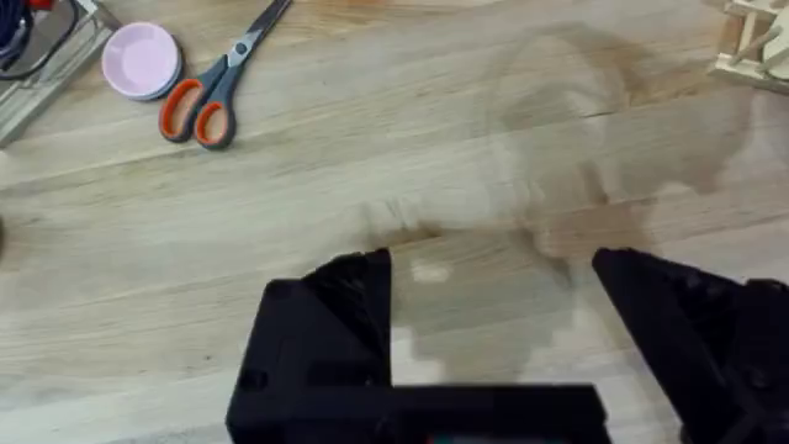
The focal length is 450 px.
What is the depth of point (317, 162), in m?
0.457
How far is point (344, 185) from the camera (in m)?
0.453
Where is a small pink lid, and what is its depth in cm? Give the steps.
Position in the image: (139, 58)
Edges: (101, 61), (183, 61)
Size in the image = 183 - 101 = 82 px
Real size ≈ 8.4 cm
Distance from the camera = focal length * real size / size in the image = 450 * 8.4 / 82 = 46.1 cm
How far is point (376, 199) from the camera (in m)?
0.449
